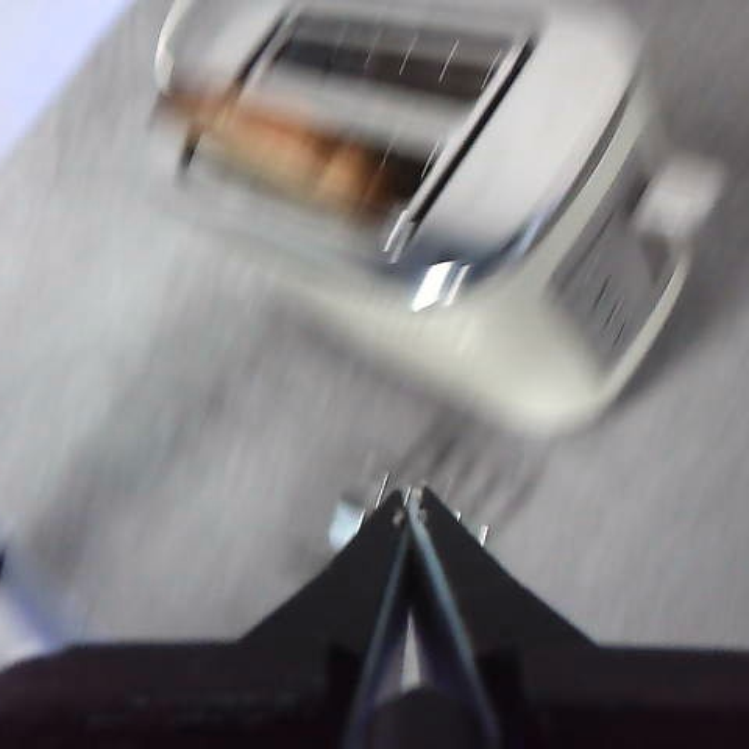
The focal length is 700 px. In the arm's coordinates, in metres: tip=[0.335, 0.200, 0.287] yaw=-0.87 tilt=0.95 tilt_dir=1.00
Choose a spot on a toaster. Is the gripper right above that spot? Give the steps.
Toaster: pixel (515, 273)
Where the gripper would land: (621, 695)
Offset right in the picture ≈ 0.002 m
Offset up in the picture ≈ 0.125 m
Picture right, in the arm's axes = (cos(yaw), sin(yaw)) = (cos(-0.87), sin(-0.87)) = (0.645, -0.764)
Picture up, in the arm's axes = (-sin(yaw), cos(yaw)) = (0.764, 0.645)
Move = offset right · picture right + offset up · picture up = 0.002 · (0.645, -0.764) + 0.125 · (0.764, 0.645) = (0.097, 0.079) m
Target = tip + move = (0.335, 0.200) + (0.097, 0.079) = (0.432, 0.279) m
Distance to move = √(0.097² + 0.079²) = 0.125 m
Lined up (within 0.02 m)? 0.125 ≥ 0.02, so no
